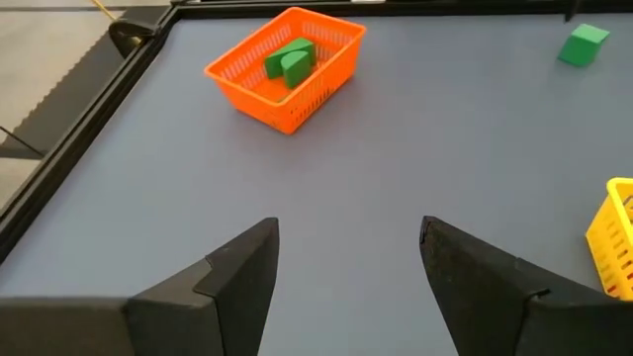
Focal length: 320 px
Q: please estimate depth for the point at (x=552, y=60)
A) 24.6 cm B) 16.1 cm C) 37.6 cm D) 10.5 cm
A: C
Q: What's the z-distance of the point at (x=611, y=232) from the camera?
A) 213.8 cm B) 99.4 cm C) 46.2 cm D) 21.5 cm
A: D
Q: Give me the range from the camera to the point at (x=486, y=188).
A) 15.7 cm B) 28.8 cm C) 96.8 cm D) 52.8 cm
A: B
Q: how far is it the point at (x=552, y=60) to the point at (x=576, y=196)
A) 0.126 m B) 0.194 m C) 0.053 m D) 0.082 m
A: B
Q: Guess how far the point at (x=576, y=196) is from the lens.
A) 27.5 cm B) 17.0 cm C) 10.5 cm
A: A
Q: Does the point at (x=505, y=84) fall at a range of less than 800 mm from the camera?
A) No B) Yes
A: B
